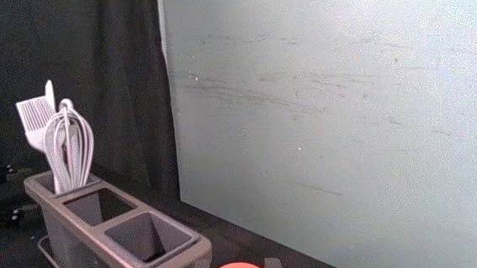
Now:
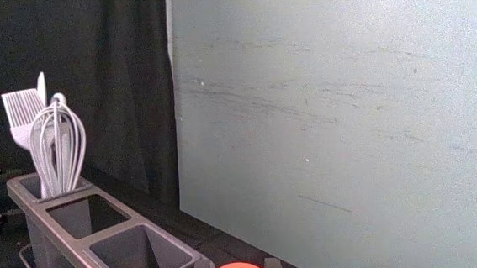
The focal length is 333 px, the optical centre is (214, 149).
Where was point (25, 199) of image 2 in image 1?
[43, 195]
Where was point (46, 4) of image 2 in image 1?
[42, 8]
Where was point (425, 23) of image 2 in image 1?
[403, 15]
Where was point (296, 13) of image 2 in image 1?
[283, 8]
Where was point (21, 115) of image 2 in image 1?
[34, 121]
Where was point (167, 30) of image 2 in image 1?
[161, 28]
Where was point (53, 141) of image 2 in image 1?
[64, 142]
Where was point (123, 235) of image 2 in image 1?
[132, 221]
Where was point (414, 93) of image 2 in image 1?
[396, 81]
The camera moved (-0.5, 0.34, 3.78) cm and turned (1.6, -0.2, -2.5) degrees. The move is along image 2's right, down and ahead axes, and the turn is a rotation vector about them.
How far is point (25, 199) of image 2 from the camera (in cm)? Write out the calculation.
In image 1: (43, 195)
Lens distortion: small
Corrected for the turn = (43, 195) rotated by (-1.6, 0.2, 2.5) degrees = (42, 197)
Disparity in x = 42 - 25 = 17 px
Pixels from centre = 42 - 214 = -172 px
Depth = (focal length · move right - pixels from centre · move ahead) / disparity = (333 · (-0.5) - (-172) · 3.78) / 17 = (-166.5 - (-650.16)) / 17 = 483.66 / 17 = 28.5 cm
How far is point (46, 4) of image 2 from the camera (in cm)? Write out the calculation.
In image 1: (42, 8)
Lens distortion: small
Corrected for the turn = (42, 8) rotated by (-1.6, 0.2, 2.5) degrees = (51, 12)
Disparity in y = 12 - 4 = 8 px, too small to triangulate
Depth ≈ 76.3 cm
